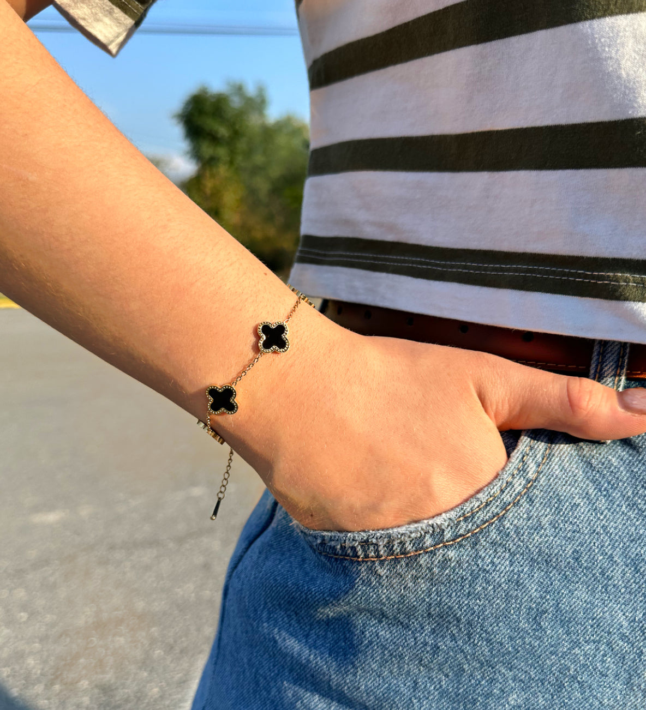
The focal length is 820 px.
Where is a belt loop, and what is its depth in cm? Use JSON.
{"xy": [610, 362], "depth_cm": 30.1}
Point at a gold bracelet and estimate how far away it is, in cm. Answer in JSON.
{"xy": [229, 392], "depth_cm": 29.6}
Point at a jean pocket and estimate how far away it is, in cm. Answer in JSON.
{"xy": [446, 521], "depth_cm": 28.5}
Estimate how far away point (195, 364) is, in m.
0.293
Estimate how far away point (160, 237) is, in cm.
28.4
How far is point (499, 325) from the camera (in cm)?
31.2
